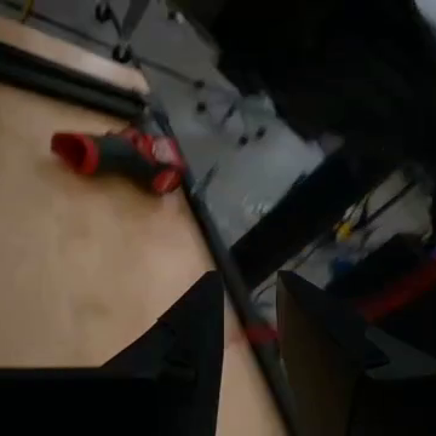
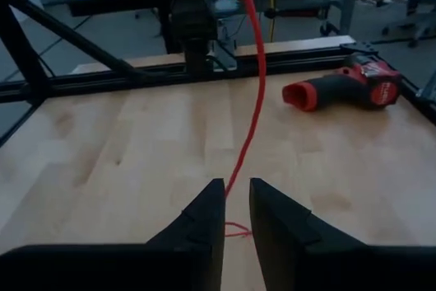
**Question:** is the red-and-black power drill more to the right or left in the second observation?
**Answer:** right

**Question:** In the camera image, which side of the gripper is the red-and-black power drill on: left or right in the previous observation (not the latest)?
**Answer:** left

